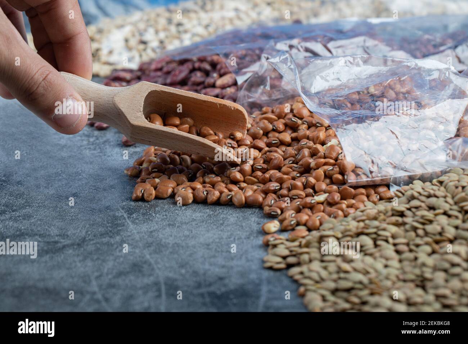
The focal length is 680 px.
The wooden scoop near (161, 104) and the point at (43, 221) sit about 7.7 centimeters from each other.
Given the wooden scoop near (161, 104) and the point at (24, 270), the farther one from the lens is the wooden scoop near (161, 104).
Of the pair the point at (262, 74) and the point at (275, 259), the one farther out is the point at (262, 74).
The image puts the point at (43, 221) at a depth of 29.0 centimeters.
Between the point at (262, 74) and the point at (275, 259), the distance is 14.3 centimeters.
